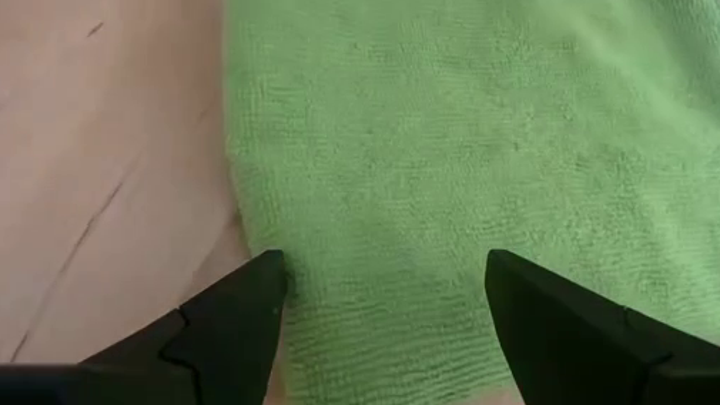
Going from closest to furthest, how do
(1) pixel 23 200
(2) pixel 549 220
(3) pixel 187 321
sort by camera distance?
1. (3) pixel 187 321
2. (1) pixel 23 200
3. (2) pixel 549 220

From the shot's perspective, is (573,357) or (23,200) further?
(23,200)

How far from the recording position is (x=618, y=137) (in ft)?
0.539

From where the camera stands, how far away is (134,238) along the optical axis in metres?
0.120

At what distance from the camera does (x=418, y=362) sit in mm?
119

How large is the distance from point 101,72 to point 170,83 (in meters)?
0.019

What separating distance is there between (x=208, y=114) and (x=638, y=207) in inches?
5.65

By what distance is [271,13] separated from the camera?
132 mm

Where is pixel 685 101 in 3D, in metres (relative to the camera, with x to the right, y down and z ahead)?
(0.128, -0.040, 0.183)

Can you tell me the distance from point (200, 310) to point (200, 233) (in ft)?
0.187

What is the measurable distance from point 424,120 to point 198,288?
81 millimetres

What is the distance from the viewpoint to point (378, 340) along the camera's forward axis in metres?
0.118

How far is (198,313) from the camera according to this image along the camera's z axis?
71 mm

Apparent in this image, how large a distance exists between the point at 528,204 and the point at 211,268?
0.097m

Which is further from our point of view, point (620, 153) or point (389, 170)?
point (620, 153)

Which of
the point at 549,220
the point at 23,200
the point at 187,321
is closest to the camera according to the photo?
the point at 187,321

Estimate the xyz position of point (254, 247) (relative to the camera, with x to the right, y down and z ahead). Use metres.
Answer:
(-0.026, 0.011, 0.115)

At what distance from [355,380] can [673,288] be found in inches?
4.39

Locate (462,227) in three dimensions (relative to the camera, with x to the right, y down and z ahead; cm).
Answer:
(3.0, 0.7, 13.6)

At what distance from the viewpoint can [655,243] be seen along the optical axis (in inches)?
6.14

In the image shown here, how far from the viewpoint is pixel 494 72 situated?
6.11 inches

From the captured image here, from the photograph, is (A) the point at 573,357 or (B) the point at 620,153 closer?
(A) the point at 573,357

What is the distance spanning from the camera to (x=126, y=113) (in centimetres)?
12.7
